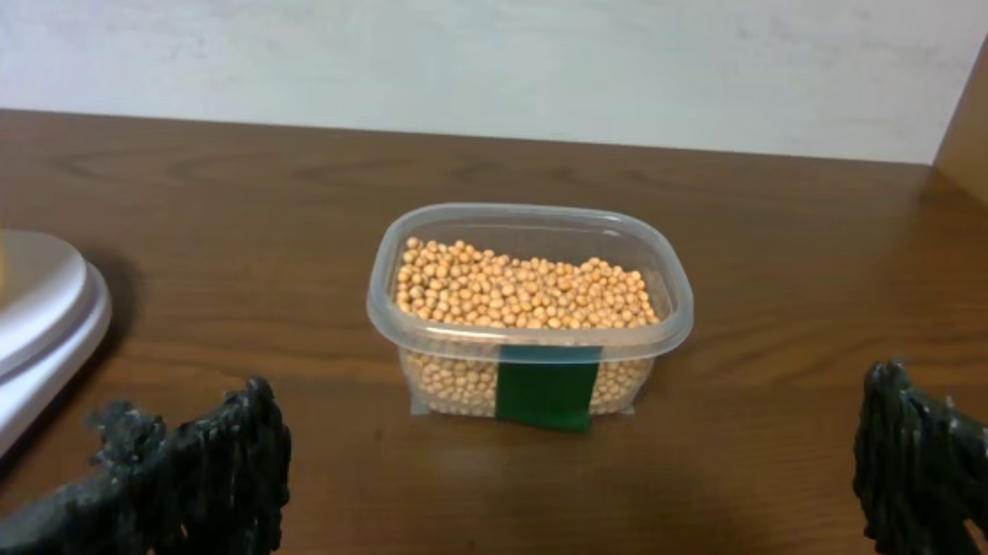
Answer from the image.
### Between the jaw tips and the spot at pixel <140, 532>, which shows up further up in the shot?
In the shot, the jaw tips appear further up.

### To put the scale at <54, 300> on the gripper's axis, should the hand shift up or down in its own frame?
Move the gripper down.

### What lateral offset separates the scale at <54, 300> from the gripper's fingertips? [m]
Estimate: 0.257m to the left.

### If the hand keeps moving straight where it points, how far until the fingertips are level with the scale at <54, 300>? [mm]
175mm forward.

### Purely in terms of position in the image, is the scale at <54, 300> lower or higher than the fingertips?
The scale at <54, 300> is higher in the image.

